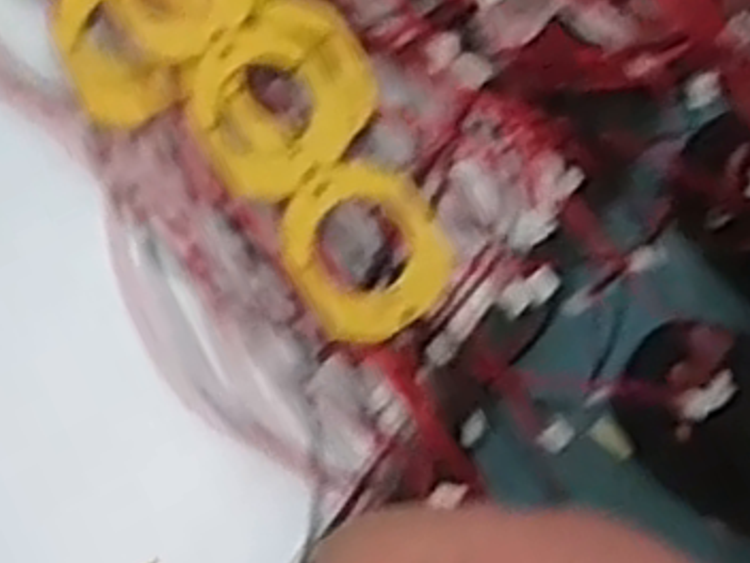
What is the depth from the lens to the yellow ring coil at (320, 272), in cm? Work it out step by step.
Opposite edges: (317, 176), (413, 327)
Actual size parallel to the image plane ~ 4.1 cm
Size in pixels = sqrt((413 - 317)**2 + (327 - 176)**2) = 179 px
Focal length ~ 1470 px
Depth = focal length * actual size / size in pixels = 1470 * 4.1 / 179 = 33.7 cm
